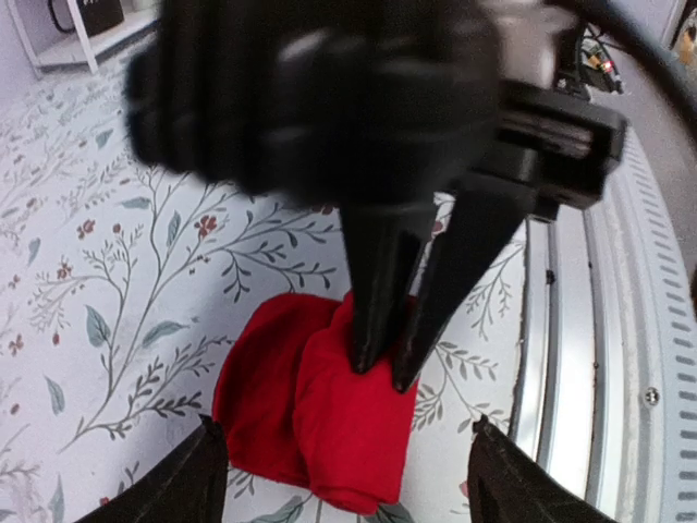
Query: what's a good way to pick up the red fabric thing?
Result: pinch a fold and lift gently
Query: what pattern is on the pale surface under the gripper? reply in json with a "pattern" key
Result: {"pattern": "flowers and leafy branches"}
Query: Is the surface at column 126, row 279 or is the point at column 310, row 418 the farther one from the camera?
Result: the surface at column 126, row 279
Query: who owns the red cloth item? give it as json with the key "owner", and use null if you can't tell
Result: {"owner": null}
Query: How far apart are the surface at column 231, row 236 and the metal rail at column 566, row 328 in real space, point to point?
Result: approx. 7.5 in
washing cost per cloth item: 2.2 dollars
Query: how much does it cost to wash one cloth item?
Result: 2.2 dollars
